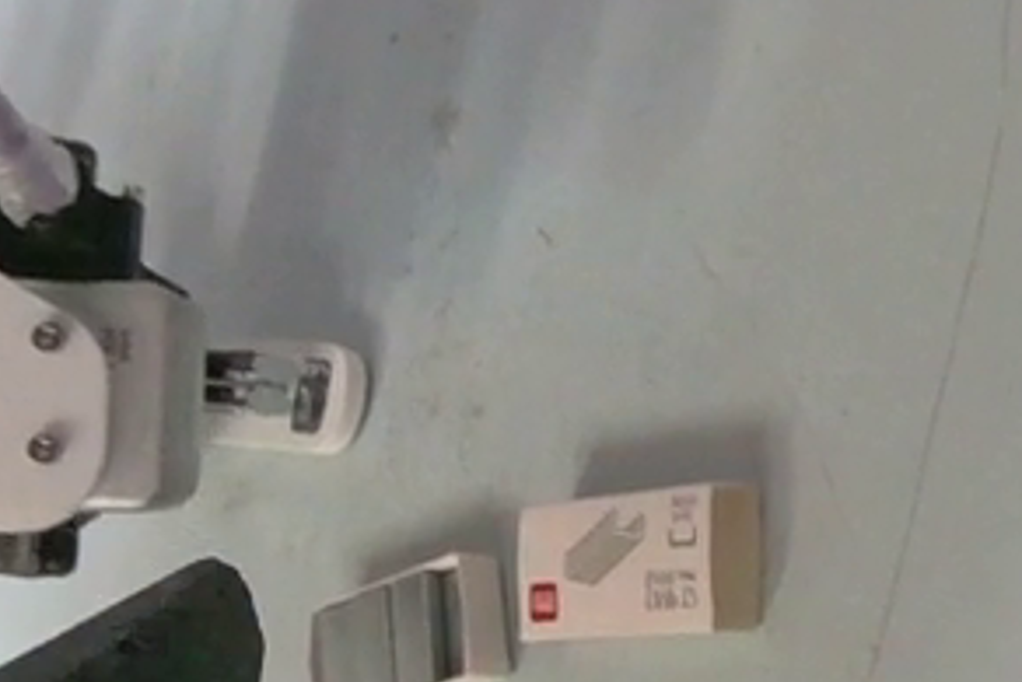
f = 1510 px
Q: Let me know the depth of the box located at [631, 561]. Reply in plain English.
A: 311 millimeters from the camera.
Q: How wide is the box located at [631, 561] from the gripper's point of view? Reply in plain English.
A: Somewhere near 29 millimeters.
